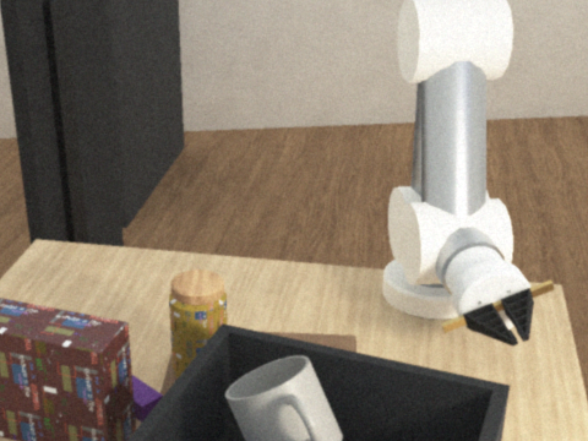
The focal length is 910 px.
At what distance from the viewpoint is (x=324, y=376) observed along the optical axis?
0.933 meters

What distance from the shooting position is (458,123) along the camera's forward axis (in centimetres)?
110.2

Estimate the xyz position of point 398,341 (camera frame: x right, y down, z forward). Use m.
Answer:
(0.133, 0.154, 1.167)

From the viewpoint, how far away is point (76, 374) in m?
0.899

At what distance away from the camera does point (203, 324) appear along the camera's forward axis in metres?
1.022

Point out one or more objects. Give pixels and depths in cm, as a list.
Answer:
- mug [284,415]: 80.6 cm

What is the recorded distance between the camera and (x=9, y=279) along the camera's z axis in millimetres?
1290

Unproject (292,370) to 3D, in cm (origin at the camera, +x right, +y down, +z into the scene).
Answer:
(-0.2, 14.6, 87.9)

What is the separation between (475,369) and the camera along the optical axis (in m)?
1.115

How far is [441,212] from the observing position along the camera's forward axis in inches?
43.61

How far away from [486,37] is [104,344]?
22.47 inches

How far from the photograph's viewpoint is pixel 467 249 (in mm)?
1065
